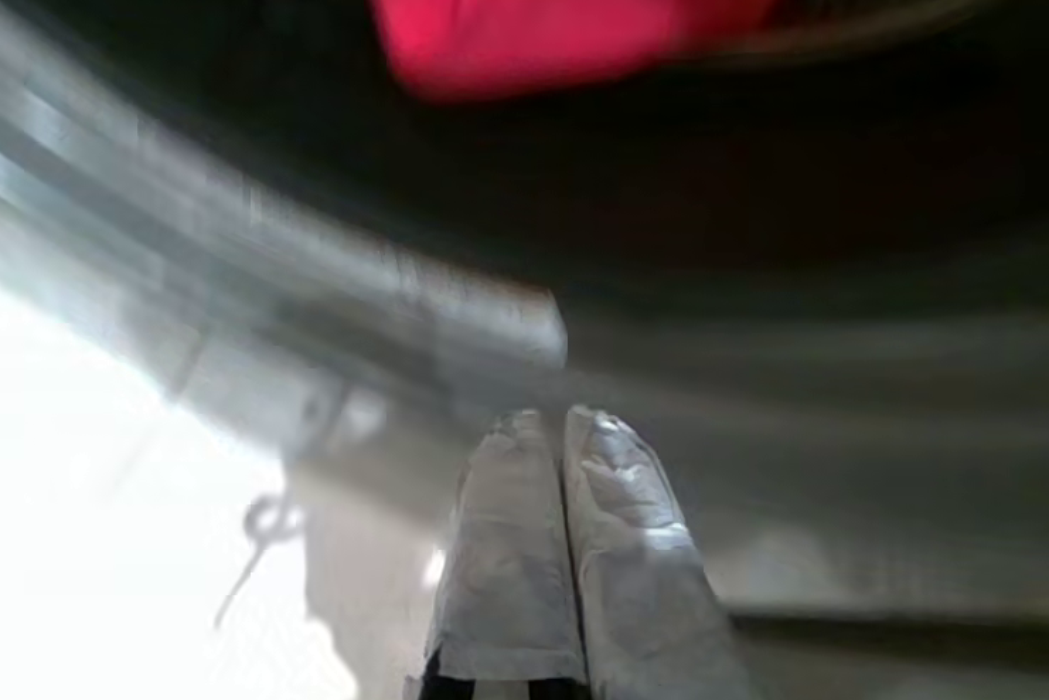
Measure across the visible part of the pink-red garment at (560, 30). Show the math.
Actual size ≈ 12.2 cm
Edges: (380, 30), (752, 30)
Apparent size = 752 − 380 = 372 px
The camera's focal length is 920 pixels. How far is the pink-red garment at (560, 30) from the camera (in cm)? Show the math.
Depth = focal length × actual size / apparent size = 920 × 12.2 / 372 = 30.2 cm
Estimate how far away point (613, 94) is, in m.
0.307
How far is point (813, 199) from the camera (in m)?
0.250
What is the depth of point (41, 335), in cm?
64.2
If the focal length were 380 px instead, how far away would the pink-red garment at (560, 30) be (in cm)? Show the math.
Depth = focal length × actual size / apparent size = 380 × 12.2 / 372 = 12.5 cm
